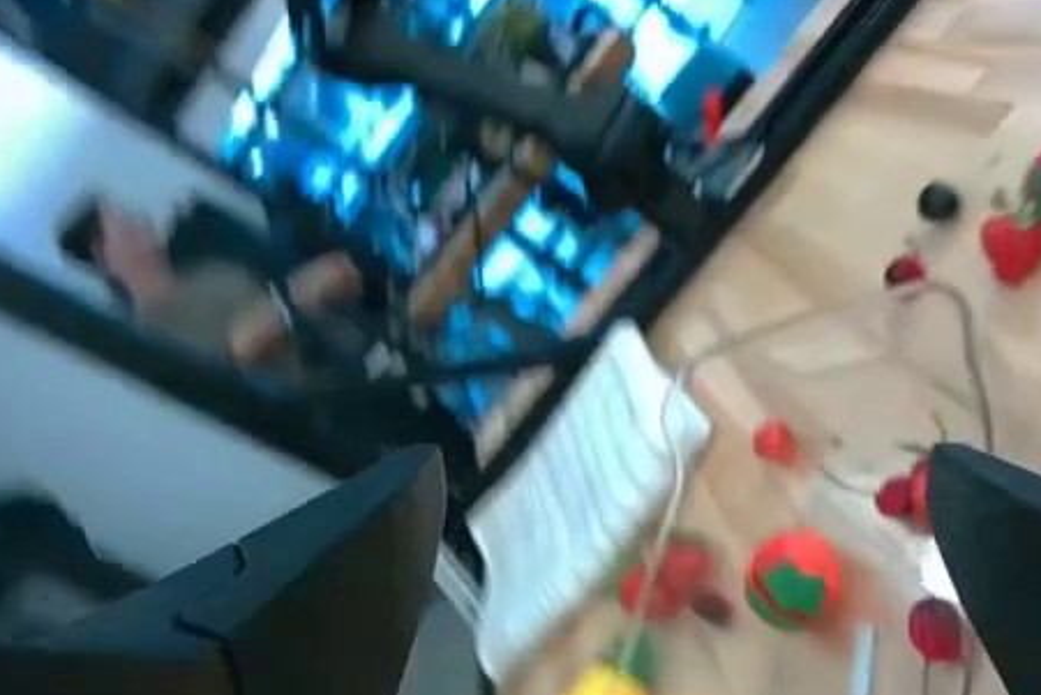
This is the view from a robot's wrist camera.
1. Which way would a fan aimed from the strawberry at 1016,243 at the toy watermelon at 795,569 push the air, left or right as seen by the camera?
left
2. Is the toy watermelon the wrong answer to 'which is more to the left in this image, the toy watermelon or the strawberry at 1016,243?'
no
